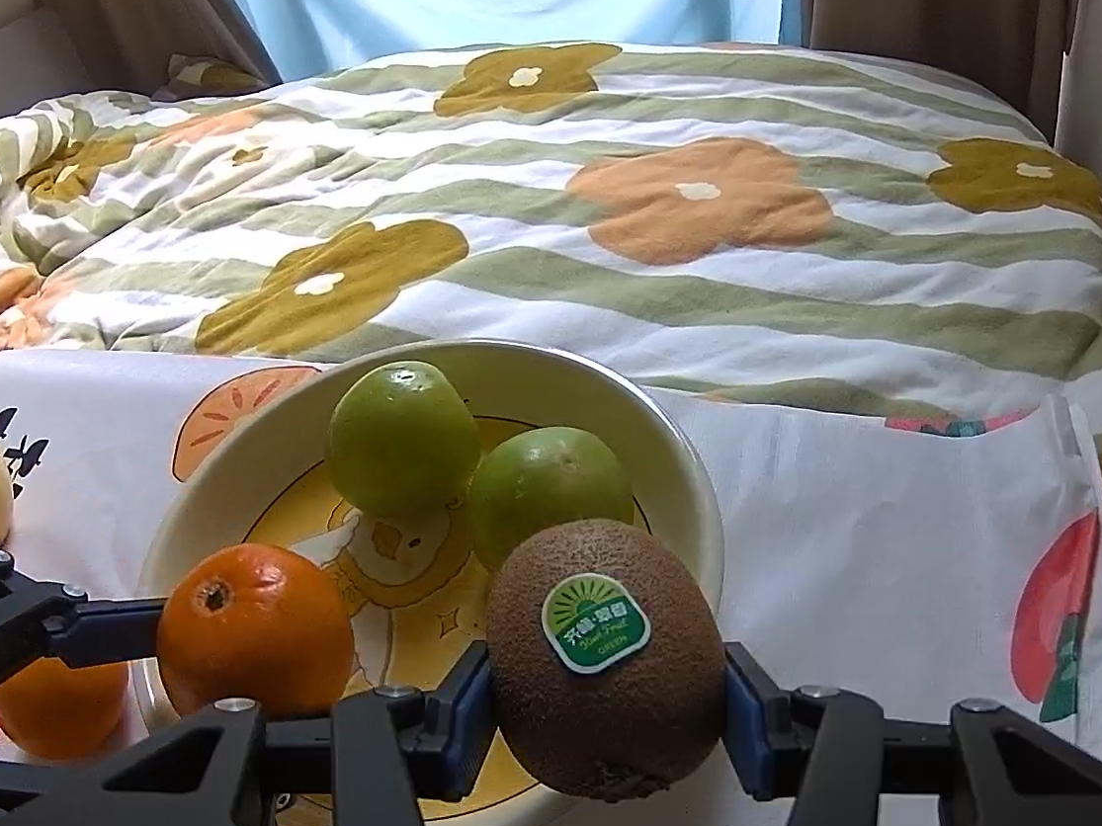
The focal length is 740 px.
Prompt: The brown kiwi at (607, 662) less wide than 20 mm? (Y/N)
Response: N.

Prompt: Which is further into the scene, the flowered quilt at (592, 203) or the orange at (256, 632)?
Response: The flowered quilt.

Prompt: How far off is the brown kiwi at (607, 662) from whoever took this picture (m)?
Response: About 0.118 m.

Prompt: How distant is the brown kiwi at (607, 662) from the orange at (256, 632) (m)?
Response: About 0.097 m.

